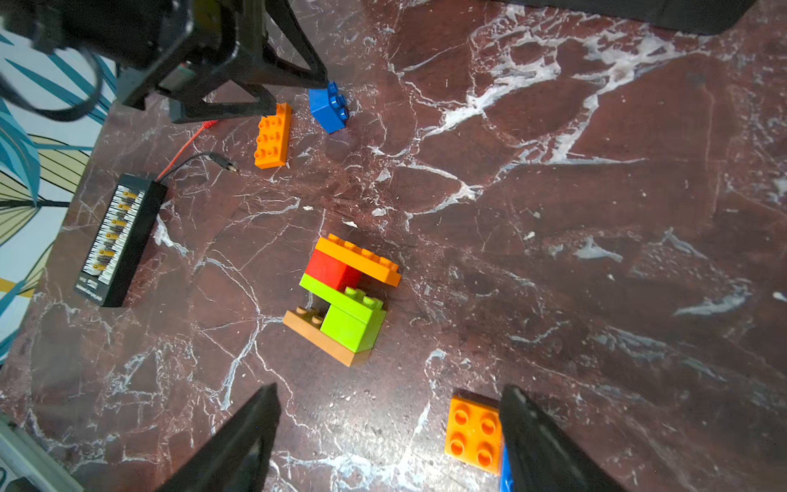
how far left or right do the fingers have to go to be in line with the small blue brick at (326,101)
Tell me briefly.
Looks like 56 millimetres to the left.
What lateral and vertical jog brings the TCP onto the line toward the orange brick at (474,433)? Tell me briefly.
54 millimetres to the right and 89 millimetres down, roughly.
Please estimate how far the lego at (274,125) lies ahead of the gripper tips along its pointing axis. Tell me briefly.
About 242 millimetres along the axis.
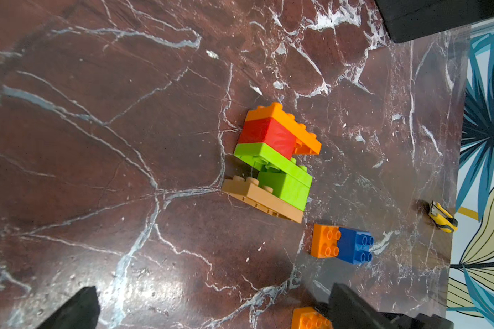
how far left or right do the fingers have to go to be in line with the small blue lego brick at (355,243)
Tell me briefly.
Looks like 149 millimetres to the right.
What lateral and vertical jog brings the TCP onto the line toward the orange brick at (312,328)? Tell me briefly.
101 millimetres to the right and 164 millimetres down, roughly.
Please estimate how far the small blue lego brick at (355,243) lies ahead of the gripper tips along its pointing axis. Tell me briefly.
About 124 millimetres along the axis.
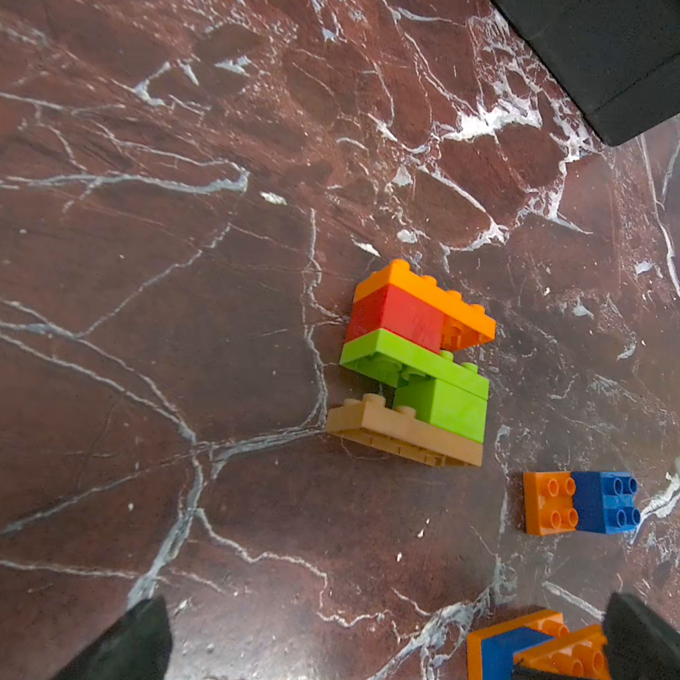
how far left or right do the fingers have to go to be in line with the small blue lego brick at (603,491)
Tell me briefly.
Looks like 124 millimetres to the right.
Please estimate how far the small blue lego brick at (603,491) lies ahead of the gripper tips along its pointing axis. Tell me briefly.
About 133 millimetres along the axis.
